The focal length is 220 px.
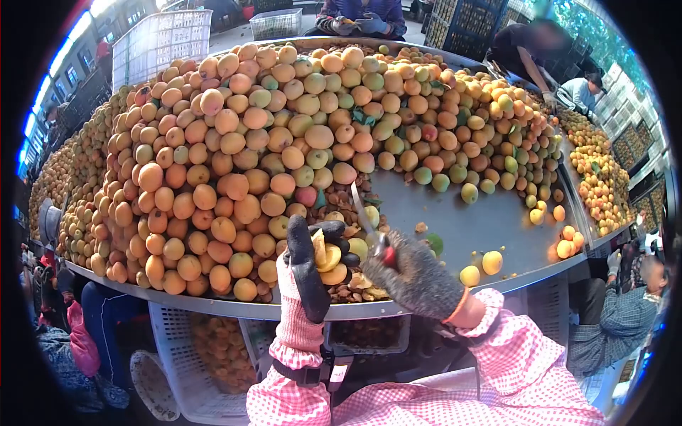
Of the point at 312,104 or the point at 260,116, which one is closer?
the point at 260,116

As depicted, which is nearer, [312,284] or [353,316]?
[312,284]

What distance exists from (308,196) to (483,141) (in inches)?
18.47

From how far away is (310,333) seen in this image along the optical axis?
0.226 metres

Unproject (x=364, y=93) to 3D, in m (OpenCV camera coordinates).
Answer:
(0.039, -0.286, 0.433)

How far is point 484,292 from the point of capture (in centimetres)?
22.4

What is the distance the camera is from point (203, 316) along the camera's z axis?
60.3 centimetres

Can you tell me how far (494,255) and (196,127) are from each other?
2.144 feet

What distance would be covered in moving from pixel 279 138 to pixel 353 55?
248mm

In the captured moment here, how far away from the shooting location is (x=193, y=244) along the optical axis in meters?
0.313

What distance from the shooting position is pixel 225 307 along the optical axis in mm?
309

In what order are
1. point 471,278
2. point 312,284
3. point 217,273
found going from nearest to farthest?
point 312,284, point 217,273, point 471,278

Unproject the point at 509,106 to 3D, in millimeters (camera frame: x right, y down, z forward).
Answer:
(455, -319, 421)

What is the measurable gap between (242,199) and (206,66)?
0.287 meters

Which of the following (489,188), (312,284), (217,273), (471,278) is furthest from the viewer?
(489,188)

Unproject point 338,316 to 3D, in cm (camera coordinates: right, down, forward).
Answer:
(-1.4, 15.2, 31.9)

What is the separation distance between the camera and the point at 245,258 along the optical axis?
359mm

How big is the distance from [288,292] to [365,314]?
0.153 metres

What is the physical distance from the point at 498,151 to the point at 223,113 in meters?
0.690

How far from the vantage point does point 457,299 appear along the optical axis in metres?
0.196

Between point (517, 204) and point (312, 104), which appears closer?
point (312, 104)

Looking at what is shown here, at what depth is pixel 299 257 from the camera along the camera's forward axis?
0.752 feet

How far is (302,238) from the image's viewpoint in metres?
0.236
